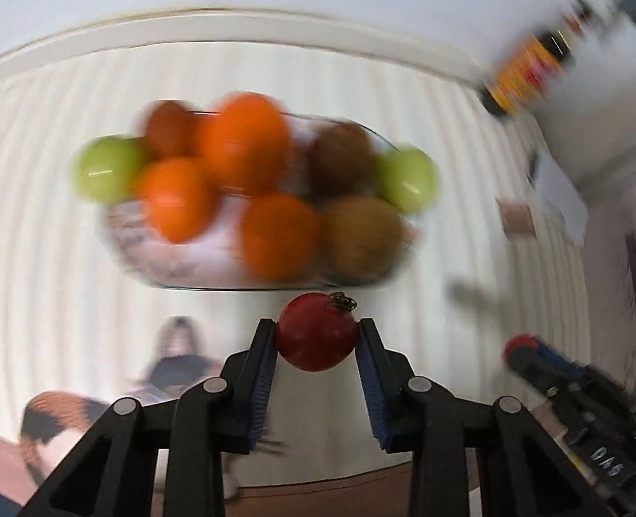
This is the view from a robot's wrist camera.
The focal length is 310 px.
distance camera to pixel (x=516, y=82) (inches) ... 12.6
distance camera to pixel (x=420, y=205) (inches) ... 9.3
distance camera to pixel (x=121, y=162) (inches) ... 6.8
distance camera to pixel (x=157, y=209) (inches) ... 7.3
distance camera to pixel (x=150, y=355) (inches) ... 8.6
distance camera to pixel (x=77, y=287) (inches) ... 8.3
